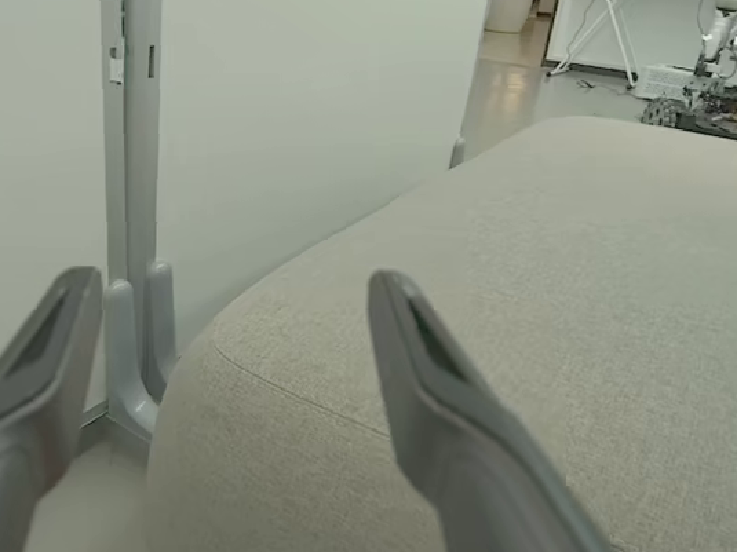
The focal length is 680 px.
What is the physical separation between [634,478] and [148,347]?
574mm

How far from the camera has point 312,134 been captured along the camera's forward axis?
997mm

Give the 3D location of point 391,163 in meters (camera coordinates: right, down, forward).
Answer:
(0.041, -0.210, 1.270)

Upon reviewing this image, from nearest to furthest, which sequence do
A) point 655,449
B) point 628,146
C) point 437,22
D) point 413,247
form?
point 655,449
point 413,247
point 628,146
point 437,22

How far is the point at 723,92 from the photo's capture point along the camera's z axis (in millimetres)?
2383

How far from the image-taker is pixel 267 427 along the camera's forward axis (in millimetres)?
454

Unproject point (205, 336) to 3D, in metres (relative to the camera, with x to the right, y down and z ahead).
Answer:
(-0.126, 0.048, 0.517)

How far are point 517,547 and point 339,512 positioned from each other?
1.240ft

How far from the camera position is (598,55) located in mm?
3819

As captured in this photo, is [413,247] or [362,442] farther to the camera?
[413,247]

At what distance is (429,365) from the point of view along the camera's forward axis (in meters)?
0.09

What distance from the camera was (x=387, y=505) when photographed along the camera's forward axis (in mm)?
420

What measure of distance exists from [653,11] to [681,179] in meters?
3.09

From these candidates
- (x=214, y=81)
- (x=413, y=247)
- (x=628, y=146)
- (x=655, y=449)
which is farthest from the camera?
(x=628, y=146)

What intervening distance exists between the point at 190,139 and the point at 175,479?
421 mm

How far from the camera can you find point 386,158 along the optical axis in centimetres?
124.1

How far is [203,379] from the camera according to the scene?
48.6 cm

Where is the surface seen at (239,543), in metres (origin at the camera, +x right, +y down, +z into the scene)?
(-0.090, 0.190, 0.473)

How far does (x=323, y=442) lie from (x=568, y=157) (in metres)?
0.65

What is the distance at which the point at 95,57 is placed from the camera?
60.7 cm

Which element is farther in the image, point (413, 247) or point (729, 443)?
point (413, 247)

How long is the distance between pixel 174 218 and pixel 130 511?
0.35 m

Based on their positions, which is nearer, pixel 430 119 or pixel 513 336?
pixel 513 336
